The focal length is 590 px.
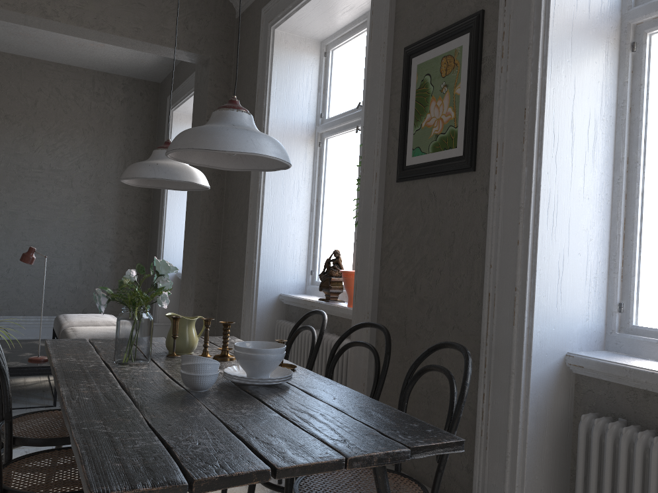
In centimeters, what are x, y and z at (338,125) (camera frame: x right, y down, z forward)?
(6, -83, 401)

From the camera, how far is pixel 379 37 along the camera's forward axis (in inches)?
111

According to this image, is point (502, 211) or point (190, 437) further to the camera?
point (502, 211)

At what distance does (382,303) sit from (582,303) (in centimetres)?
95

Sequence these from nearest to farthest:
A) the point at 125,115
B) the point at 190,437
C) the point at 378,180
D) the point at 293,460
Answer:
the point at 293,460
the point at 190,437
the point at 378,180
the point at 125,115

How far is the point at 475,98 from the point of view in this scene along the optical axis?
220 cm

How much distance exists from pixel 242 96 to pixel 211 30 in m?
0.67

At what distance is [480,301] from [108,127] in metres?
6.43

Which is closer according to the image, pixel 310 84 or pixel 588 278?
pixel 588 278

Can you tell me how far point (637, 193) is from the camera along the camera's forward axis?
2.01 meters

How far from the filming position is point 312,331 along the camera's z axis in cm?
283

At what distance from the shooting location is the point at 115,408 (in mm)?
1649

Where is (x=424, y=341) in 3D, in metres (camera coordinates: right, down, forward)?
(0.40, 0.39, 2.40)

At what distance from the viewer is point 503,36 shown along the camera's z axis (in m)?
2.05

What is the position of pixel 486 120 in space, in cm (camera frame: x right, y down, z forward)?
(59, -47, 215)

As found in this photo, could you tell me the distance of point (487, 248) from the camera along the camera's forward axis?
2.06 metres

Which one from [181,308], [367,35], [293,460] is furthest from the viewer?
[181,308]

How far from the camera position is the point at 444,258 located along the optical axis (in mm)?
2321

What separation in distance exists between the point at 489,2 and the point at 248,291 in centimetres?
266

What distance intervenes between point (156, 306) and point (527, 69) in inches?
227

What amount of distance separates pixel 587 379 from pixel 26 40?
6.63 metres

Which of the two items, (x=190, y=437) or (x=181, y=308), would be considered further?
(x=181, y=308)

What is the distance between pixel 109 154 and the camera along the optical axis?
740cm
